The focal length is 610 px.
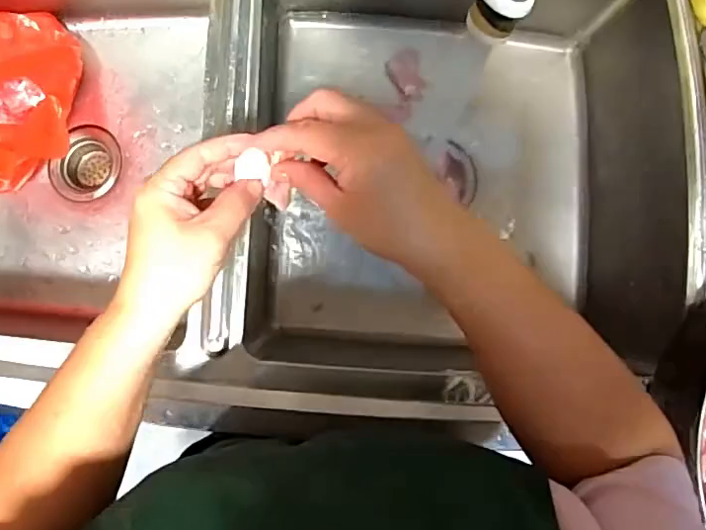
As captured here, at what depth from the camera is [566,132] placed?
0.822m

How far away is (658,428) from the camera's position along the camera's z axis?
0.334m

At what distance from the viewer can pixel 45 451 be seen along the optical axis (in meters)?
0.324

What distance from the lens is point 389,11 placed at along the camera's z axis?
81.6 centimetres

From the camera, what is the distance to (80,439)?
1.084 feet

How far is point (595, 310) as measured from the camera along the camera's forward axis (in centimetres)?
76.3

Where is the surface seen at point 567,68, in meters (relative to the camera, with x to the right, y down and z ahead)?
(0.328, -0.281, 0.826)

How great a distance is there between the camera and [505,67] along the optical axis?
820 mm

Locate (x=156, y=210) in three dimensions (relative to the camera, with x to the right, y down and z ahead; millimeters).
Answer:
(-113, -32, 338)

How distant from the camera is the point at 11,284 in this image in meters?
0.785

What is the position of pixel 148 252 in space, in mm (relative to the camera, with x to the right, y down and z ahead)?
(-118, -8, 338)

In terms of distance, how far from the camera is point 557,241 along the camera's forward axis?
81.6 cm
